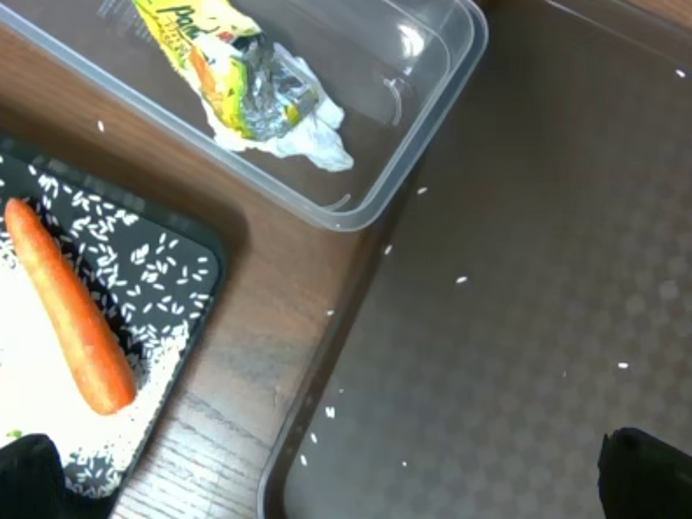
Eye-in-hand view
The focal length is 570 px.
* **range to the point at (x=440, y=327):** 35.7 cm.
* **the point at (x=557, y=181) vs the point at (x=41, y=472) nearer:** The point at (x=41, y=472).
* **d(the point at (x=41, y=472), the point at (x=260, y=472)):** 27.2 cm.
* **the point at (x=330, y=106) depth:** 35.2 cm.
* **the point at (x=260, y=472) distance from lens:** 34.3 cm.
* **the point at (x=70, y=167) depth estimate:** 33.6 cm.
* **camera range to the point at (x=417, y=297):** 35.7 cm.
